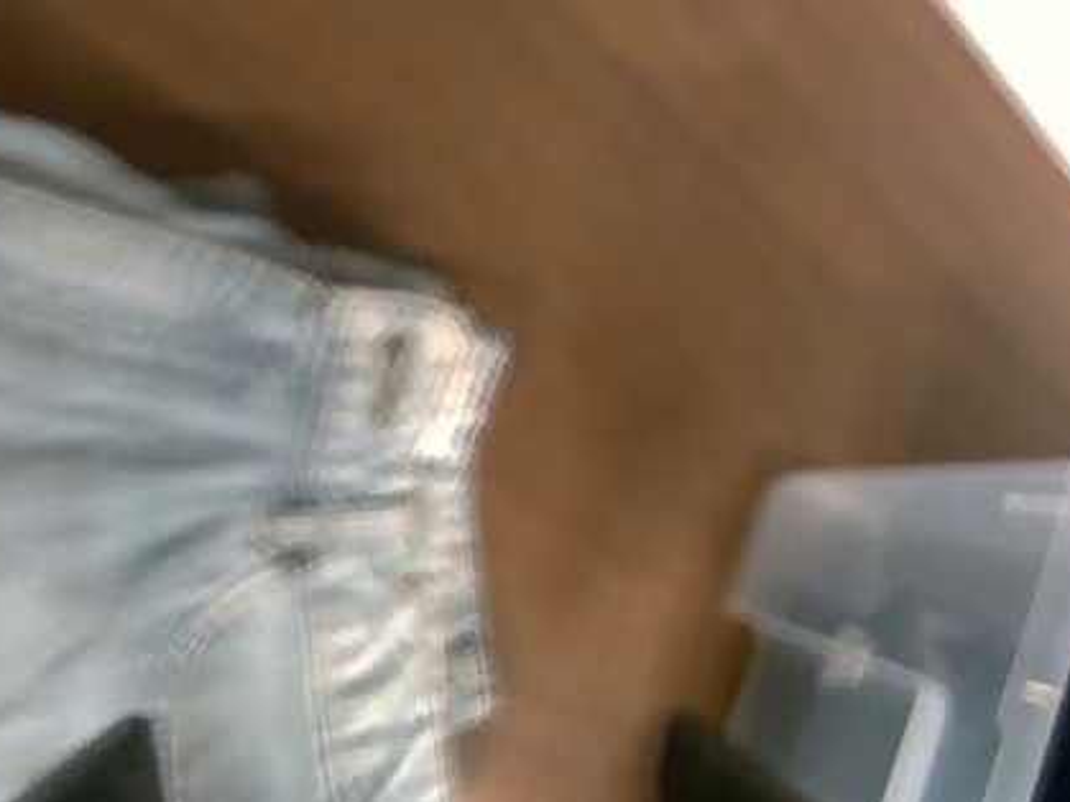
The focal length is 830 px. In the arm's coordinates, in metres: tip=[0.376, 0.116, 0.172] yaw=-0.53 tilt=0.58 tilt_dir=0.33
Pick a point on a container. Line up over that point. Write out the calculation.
Container: at (943, 583)
Spot straight below the gripper: (199, 563)
Offset right in the picture ≈ 0.244 m
Offset up in the picture ≈ -0.012 m
Picture right, in the arm's axes = (cos(yaw), sin(yaw)) = (cos(-0.53), sin(-0.53)) = (0.863, -0.506)
Picture up, in the arm's axes = (-sin(yaw), cos(yaw)) = (0.506, 0.863)
Move = offset right × picture right + offset up × picture up = 0.244 × (0.863, -0.506) + (-0.012) × (0.506, 0.863) = (0.204, -0.134) m
Target = tip + move = (0.376, 0.116) + (0.204, -0.134) = (0.580, -0.018) m
Distance to move = √(0.204² + (-0.134)²) = 0.244 m
Lined up already (within 0.02 m)? 0.244 ≥ 0.02, so no
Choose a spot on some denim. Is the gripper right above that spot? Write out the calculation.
Denim: at (111, 409)
Spot straight below the gripper: (199, 563)
Offset right in the picture ≈ -0.024 m
Offset up in the picture ≈ 0.043 m
Picture right, in the arm's axes = (cos(yaw), sin(yaw)) = (cos(-0.53), sin(-0.53)) = (0.863, -0.506)
Picture up, in the arm's axes = (-sin(yaw), cos(yaw)) = (0.506, 0.863)
Move = offset right × picture right + offset up × picture up = -0.024 × (0.863, -0.506) + 0.043 × (0.506, 0.863) = (0.001, 0.049) m
Target = tip + move = (0.376, 0.116) + (0.001, 0.049) = (0.377, 0.165) m
Distance to move = √(0.001² + 0.049²) = 0.049 m
Lined up (within 0.02 m)? 0.049 ≥ 0.02, so no
